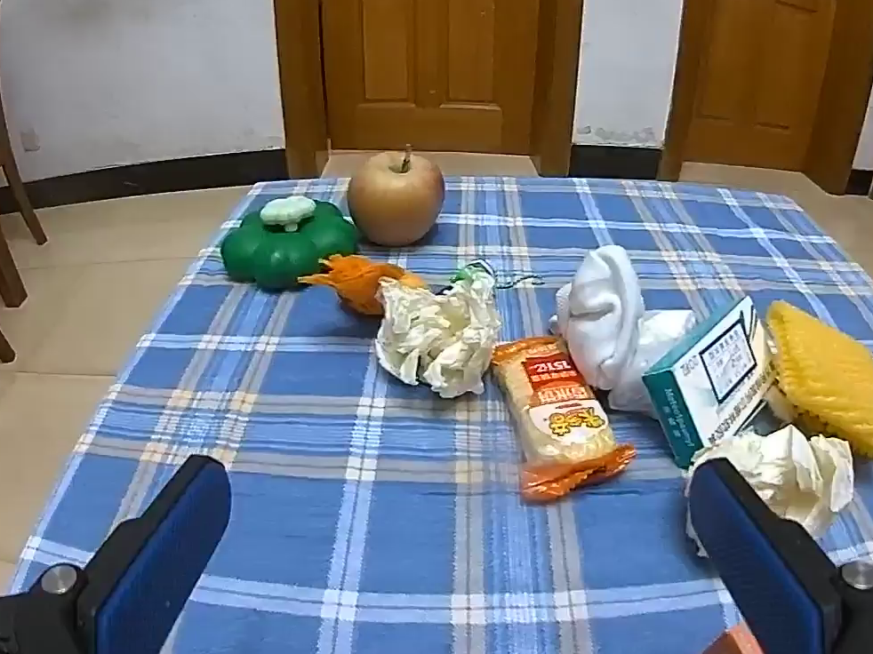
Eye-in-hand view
In pixel coordinates where y counts downward from the top row, which of the orange snack wrapper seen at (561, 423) or the apple has the smaller y value?
=> the apple
Suppose the orange snack wrapper is moved to where the apple now sits. Which way does it go in the image, left or right?
=> left
To bring the camera into contact with one of the orange snack wrapper or the apple, which needs more travel?
=> the apple
To make the apple's bounding box enclose the orange snack wrapper as well, do you extend it on the left or right side?
=> right
Pushing a blind up over this picture from the bottom, which disappears first: the apple or the orange snack wrapper?
=> the orange snack wrapper
